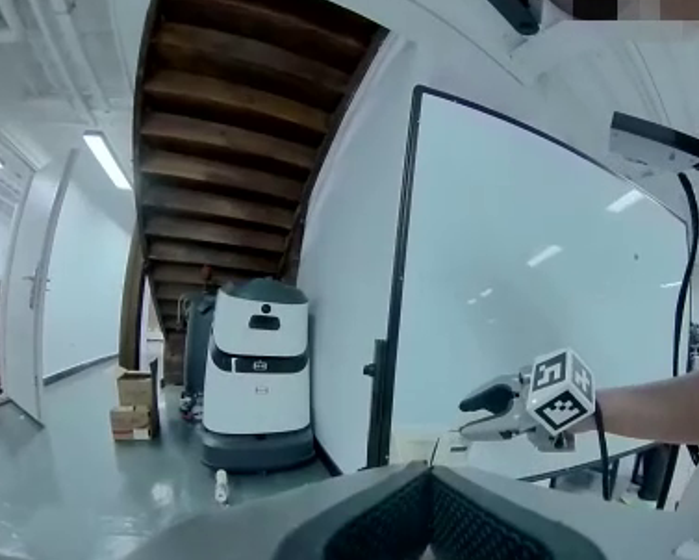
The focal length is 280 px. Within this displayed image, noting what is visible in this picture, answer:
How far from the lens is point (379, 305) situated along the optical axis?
1143mm

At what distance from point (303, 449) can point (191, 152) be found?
2.059m

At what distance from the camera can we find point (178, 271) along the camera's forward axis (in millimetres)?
2581

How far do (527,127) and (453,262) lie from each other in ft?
1.456

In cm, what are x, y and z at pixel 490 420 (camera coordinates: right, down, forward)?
(19.1, 19.5, 32.2)

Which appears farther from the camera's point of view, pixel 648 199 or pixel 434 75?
pixel 434 75

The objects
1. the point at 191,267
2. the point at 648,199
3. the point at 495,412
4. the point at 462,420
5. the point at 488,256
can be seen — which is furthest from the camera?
the point at 191,267

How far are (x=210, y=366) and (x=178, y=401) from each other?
155.2 centimetres

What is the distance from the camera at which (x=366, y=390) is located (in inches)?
45.13

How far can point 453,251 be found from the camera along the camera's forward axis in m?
0.528

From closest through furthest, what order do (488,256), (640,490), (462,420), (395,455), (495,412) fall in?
(495,412), (395,455), (462,420), (488,256), (640,490)

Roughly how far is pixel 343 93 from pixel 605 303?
1.777 meters

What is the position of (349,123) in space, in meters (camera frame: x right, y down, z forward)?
(-0.041, -1.200, 2.103)

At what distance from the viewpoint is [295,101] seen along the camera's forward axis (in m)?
1.762

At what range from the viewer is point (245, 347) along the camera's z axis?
4.856 ft

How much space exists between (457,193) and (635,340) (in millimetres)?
686

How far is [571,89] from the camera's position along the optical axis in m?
1.381

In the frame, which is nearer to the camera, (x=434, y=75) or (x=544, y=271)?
(x=544, y=271)

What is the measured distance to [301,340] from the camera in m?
1.641

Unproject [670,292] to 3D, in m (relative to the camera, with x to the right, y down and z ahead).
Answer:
(1.069, -0.015, 0.565)

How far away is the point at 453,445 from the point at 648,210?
0.995 metres

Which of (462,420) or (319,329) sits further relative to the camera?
(319,329)

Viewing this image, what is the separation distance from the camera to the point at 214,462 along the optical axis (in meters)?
1.285
